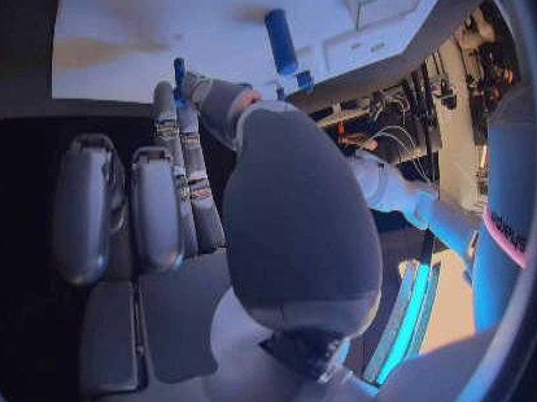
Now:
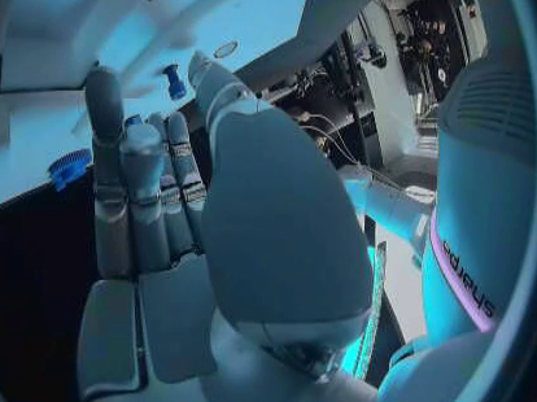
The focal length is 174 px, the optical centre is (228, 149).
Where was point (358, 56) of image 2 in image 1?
[432, 89]
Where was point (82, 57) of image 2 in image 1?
[371, 16]
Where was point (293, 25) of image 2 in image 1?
[405, 44]
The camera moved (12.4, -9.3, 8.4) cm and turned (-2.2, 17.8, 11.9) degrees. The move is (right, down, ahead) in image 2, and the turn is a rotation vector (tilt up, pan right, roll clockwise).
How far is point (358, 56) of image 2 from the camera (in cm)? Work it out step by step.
In image 1: (432, 89)
Lens distortion: too large to triangulate
Depth by eye ≈ 112.4 cm
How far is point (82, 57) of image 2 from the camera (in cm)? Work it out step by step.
In image 1: (371, 16)
Lens distortion: too large to triangulate
Depth by eye ≈ 4.9 cm
